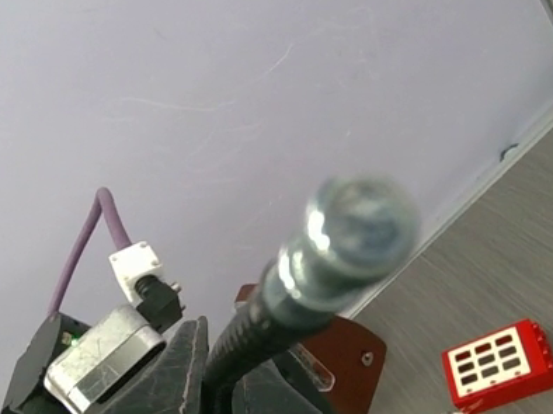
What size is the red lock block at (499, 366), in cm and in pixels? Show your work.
Physical size ~ 10.3 cm
Edges: (447, 385), (551, 349)
Size in pixels = sqrt((551 - 447)**2 + (385 - 349)**2) = 110 px
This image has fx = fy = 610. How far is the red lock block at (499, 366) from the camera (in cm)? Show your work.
Distance = focal length * physical size / size in pixels = 610 * 10.3 / 110 = 57.1 cm
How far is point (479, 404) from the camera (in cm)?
60.7
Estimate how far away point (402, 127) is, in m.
0.79
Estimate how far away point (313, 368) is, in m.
0.68
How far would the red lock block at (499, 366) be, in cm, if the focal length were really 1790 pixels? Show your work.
Distance = focal length * physical size / size in pixels = 1790 * 10.3 / 110 = 167.6 cm
